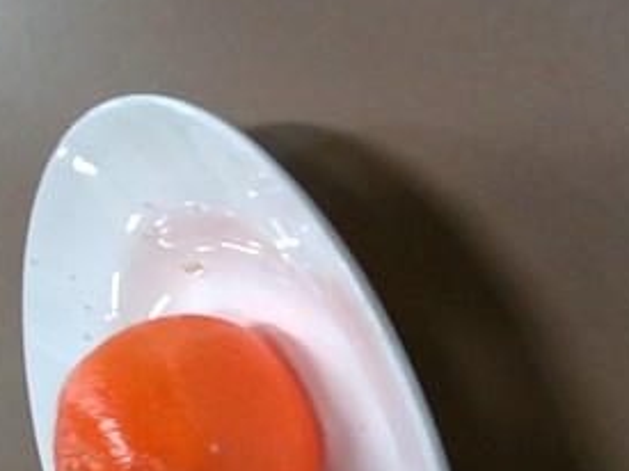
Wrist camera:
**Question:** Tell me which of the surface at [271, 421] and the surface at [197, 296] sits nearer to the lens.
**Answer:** Between the surface at [271, 421] and the surface at [197, 296], the one closer to the camera is the surface at [271, 421].

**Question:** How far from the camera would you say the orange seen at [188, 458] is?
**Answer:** From the lens, the orange seen at [188, 458] is about 212 mm away.

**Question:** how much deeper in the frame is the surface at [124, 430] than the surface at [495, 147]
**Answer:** The surface at [124, 430] sits deeper in the scene than the surface at [495, 147], by 32 mm.

